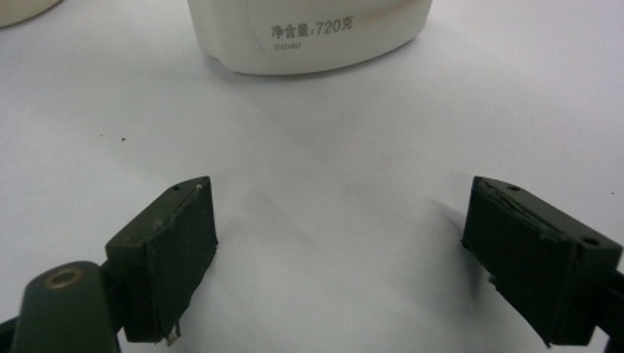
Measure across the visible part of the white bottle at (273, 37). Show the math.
Real span ≈ 8.9 cm
Edges: (197, 37), (412, 37)
Span in the image = 412 - 197 = 215 px
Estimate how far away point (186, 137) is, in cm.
12.2
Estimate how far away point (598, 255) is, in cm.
5.8
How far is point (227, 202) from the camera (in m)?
0.11
